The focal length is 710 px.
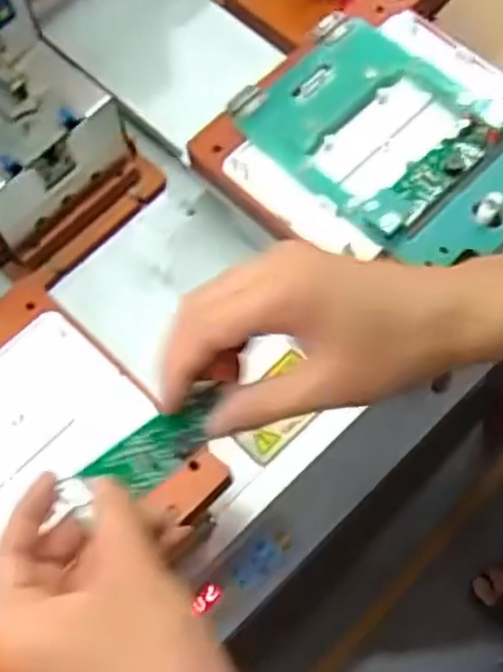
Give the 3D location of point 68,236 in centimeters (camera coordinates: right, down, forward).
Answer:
(-14.0, -6.9, 58.1)

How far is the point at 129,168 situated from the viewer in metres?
0.592

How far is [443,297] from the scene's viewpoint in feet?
1.030

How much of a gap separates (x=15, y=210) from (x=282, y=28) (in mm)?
282

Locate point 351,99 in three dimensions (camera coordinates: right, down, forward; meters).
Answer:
(0.072, -0.160, 0.544)

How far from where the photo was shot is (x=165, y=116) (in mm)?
691

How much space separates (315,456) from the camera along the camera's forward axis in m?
0.487

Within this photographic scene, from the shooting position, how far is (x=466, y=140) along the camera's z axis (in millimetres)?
511

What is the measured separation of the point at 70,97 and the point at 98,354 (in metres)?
0.195

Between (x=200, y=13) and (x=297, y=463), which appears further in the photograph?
(x=200, y=13)

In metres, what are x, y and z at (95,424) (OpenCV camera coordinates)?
(-0.098, 0.059, 0.450)

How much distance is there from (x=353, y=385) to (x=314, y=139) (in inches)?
10.43

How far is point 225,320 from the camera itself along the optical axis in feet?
1.031

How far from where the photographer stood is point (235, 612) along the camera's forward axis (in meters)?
0.471

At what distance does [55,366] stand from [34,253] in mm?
133

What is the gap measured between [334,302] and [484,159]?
10.16 inches

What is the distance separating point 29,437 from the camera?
0.451 m

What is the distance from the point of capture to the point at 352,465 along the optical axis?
498 mm

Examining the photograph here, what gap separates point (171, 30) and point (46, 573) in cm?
48.1
